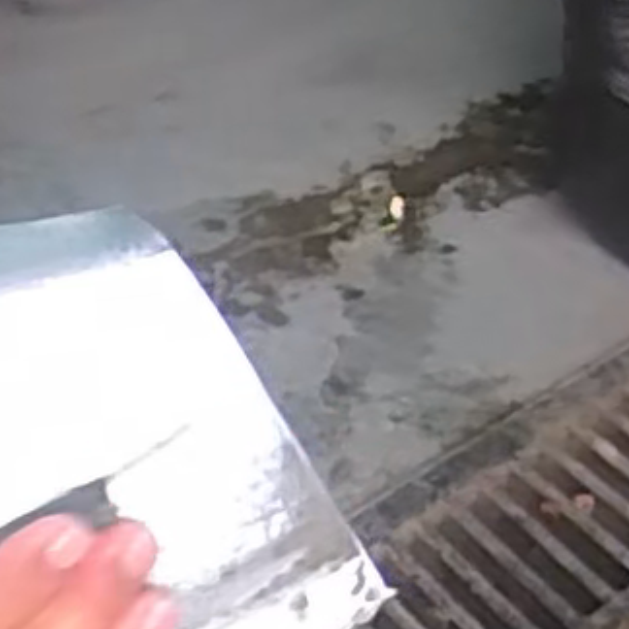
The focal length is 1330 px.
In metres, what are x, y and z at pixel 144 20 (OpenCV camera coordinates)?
(-0.298, -0.516, 2.326)

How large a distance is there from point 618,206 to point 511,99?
0.36 m

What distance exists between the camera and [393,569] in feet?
4.90

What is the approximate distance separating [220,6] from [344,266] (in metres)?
0.72

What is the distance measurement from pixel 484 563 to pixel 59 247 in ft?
3.95

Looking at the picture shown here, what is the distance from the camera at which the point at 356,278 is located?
6.155 ft

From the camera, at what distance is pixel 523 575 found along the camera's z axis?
149.4 centimetres

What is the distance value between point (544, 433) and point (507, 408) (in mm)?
58

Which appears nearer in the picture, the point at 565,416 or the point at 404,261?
the point at 565,416

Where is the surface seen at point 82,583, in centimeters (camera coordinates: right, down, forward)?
(-6.2, 7.1, 35.1)

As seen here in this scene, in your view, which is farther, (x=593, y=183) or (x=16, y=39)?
(x=16, y=39)

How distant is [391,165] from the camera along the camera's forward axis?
206.5 centimetres

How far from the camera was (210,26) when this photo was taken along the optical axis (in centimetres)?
232.7

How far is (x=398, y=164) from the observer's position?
2.07 m

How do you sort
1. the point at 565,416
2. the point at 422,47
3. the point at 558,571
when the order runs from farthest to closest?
the point at 422,47, the point at 565,416, the point at 558,571

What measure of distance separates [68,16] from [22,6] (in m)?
0.08

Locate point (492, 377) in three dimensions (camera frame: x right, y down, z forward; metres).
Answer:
(0.227, 0.081, 1.698)

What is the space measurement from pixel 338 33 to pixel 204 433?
2.04 metres

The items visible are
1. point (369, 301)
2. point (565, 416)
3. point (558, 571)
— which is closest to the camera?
point (558, 571)

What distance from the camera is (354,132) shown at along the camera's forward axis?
84.40 inches

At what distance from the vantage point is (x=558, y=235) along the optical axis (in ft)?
6.39

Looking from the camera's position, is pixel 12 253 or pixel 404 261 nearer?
pixel 12 253

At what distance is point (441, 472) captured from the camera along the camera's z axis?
5.195 feet
